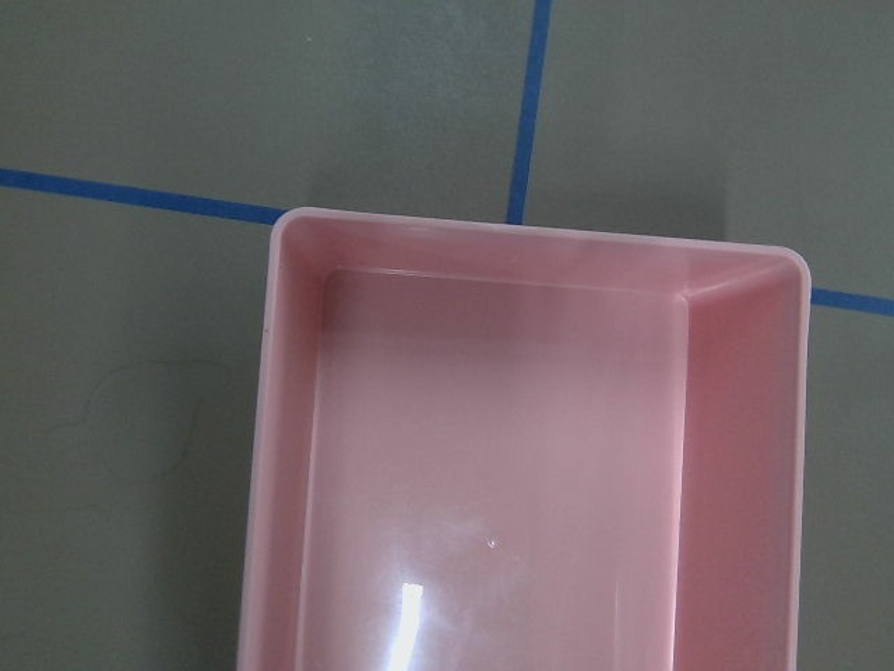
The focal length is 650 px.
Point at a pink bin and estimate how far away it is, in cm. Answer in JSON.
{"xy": [528, 441], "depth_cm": 38.6}
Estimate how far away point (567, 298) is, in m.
0.39
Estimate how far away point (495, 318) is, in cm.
38.8
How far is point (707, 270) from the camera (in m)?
0.34
